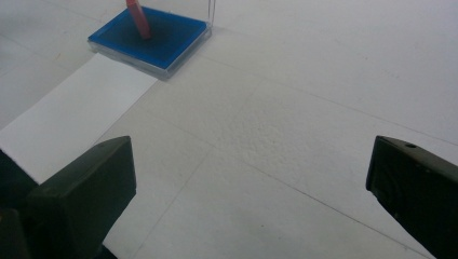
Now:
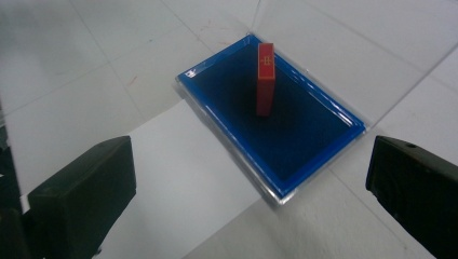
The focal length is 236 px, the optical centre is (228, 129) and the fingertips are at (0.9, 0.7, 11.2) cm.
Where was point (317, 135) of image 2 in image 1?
[180, 37]
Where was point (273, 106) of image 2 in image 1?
[151, 31]
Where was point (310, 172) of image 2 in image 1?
[180, 52]
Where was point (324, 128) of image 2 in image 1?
[184, 32]
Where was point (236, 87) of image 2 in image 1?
[129, 32]
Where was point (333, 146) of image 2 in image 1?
[190, 38]
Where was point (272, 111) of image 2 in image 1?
[153, 35]
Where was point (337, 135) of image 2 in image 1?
[192, 32]
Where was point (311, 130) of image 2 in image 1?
[177, 35]
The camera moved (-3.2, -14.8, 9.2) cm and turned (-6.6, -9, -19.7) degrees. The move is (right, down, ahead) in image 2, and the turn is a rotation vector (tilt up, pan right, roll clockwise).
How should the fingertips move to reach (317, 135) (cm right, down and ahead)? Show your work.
Match in image 1: (180, 37)
Lens distortion: small
Without the rotation = (180, 37) rotated by (6.6, 9, 19.7) degrees = (255, 0)
Shift in y = 0 - 135 = -135 px
Pixels from centre = 0 - 129 = -129 px
Depth = (focal length * move down - pixels from centre * move ahead) / shift = (236 * (-14.8) - (-129) * 9.2) / (-135) = (-3492.8 - (-1186.8)) / (-135) = -2306 / (-135) = 17.1 cm
Right of the camera = (x - centre x) * depth / focal length = (317 - 228) * 17.1 / 236 = 6.4 cm
Down from the camera = (y - centre y) * depth / focal length = (135 - 129) * 17.1 / 236 = 0.4 cm
From the fingertips = (right, down, depth) - fingertips = (6.4, 0.4, 17.1) - (0.9, 0.7, 11.2) = (5.5, -0.3, 5.9) cm
Would closing now pinch that exact spot? no
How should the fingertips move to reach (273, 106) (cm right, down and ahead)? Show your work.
Match in image 1: (151, 31)
Lens distortion: small
Without the rotation = (151, 31) rotated by (6.6, 9, 19.7) degrees = (229, -14)
Shift in y = -14 - 106 = -120 px
Pixels from centre = -14 - 129 = -143 px
Depth = (focal length * move down - pixels from centre * move ahead) / shift = (236 * (-14.8) - (-143) * 9.2) / (-120) = (-3492.8 - (-1315.6)) / (-120) = -2177.2 / (-120) = 18.1 cm
Right of the camera = (x - centre x) * depth / focal length = (273 - 228) * 18.1 / 236 = 3.5 cm
Down from the camera = (y - centre y) * depth / focal length = (106 - 129) * 18.1 / 236 = -1.8 cm
From the fingertips = (right, down, depth) - fingertips = (3.5, -1.8, 18.1) - (0.9, 0.7, 11.2) = (2.6, -2.5, 6.9) cm
Would closing now pinch that exact spot? no
